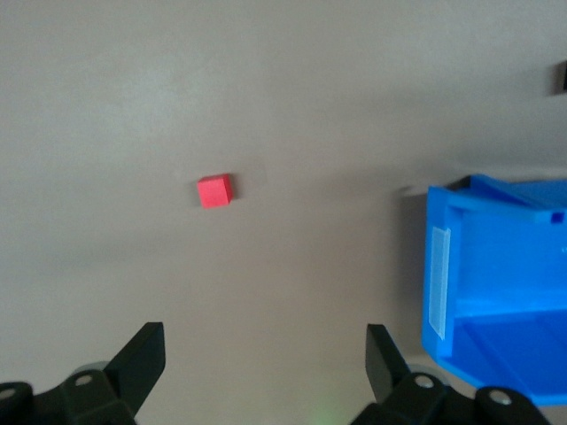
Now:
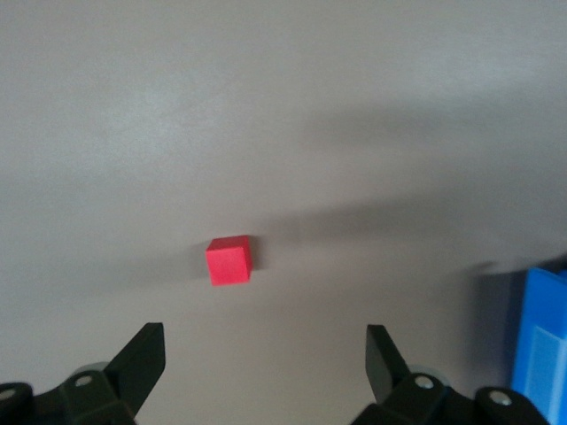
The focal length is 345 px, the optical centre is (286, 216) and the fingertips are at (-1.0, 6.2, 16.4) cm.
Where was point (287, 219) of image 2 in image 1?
[256, 159]
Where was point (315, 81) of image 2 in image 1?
[269, 56]
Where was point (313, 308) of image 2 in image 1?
[279, 225]
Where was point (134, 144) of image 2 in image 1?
[142, 109]
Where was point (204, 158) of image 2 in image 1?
[192, 116]
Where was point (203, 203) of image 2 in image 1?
[194, 150]
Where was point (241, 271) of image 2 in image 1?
[223, 196]
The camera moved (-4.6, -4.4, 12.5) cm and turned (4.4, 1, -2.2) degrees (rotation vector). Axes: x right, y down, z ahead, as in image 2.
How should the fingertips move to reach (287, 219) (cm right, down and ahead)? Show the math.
Same point in image 1: (256, 159)
Lens distortion: small
Corrected for the turn = (256, 159) rotated by (-4.4, -1, 2.2) degrees = (252, 185)
Disparity in x = 252 - 287 = -35 px
Pixels from centre = 252 - 286 = -34 px
Depth = (focal length * move right - pixels from centre * move ahead) / disparity = (345 * (-4.6) - (-34) * 12.5) / (-35) = (-1587 - (-425)) / (-35) = -1162 / (-35) = 33.2 cm
Right of the camera = (x - centre x) * depth / focal length = (287 - 286) * 33.2 / 345 = 0.1 cm
Down from the camera = (y - centre y) * depth / focal length = (219 - 216) * 33.2 / 345 = 0.3 cm
Offset = (right, down, depth) - fingertips = (0.1, 0.3, 33.2) - (-1.0, 6.2, 16.4) = (1.1, -5.9, 16.8) cm
Between the fingers? no
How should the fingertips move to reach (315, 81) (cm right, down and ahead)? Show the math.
Same point in image 1: (269, 56)
Lens distortion: small
Corrected for the turn = (269, 56) rotated by (-4.4, -1, 2.2) degrees = (269, 86)
Disparity in x = 269 - 315 = -46 px
Pixels from centre = 269 - 286 = -17 px
Depth = (focal length * move right - pixels from centre * move ahead) / disparity = (345 * (-4.6) - (-17) * 12.5) / (-46) = (-1587 - (-212.5)) / (-46) = -1374.5 / (-46) = 29.9 cm
Right of the camera = (x - centre x) * depth / focal length = (315 - 286) * 29.9 / 345 = 2.5 cm
Down from the camera = (y - centre y) * depth / focal length = (81 - 216) * 29.9 / 345 = -11.7 cm
Offset = (right, down, depth) - fingertips = (2.5, -11.7, 29.9) - (-1.0, 6.2, 16.4) = (3.5, -17.9, 13.5) cm
Between the fingers? no
